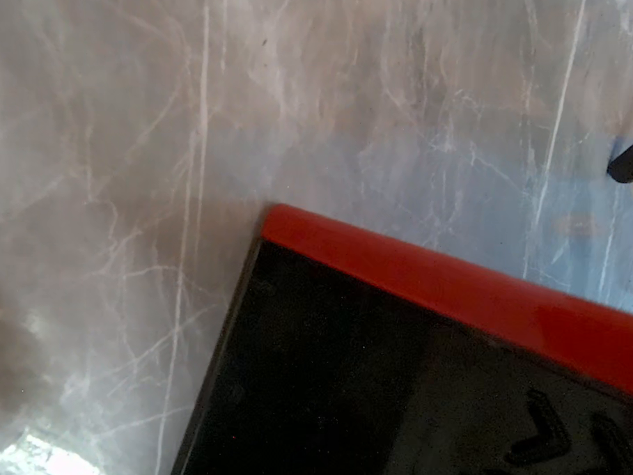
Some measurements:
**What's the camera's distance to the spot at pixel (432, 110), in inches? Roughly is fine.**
about 8 inches

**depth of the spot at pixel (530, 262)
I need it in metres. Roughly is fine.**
about 0.28 metres

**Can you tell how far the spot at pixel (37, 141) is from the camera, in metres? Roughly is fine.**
about 0.09 metres

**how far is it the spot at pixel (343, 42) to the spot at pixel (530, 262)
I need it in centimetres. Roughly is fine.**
about 18 centimetres

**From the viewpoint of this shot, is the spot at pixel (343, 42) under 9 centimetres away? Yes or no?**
no

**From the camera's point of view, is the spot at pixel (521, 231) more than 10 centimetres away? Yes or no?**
yes

